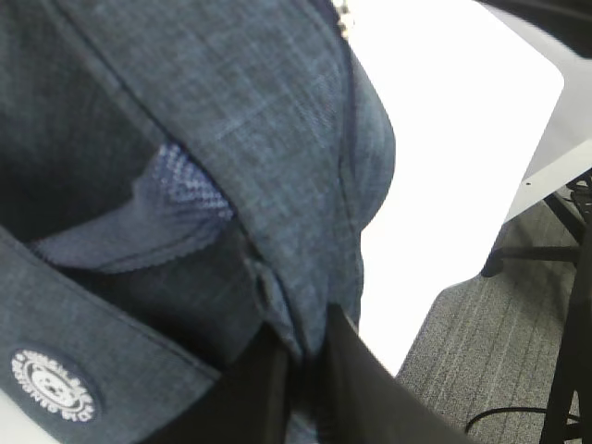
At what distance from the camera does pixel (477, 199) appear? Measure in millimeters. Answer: 445 mm.
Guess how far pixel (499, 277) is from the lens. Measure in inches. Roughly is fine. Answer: 58 in.
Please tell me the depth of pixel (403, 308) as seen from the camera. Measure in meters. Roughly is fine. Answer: 0.35 m.
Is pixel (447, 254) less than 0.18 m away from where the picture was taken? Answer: No.
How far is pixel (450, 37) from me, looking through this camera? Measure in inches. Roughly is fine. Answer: 22 in.
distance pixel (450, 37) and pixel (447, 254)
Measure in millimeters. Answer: 309 mm.
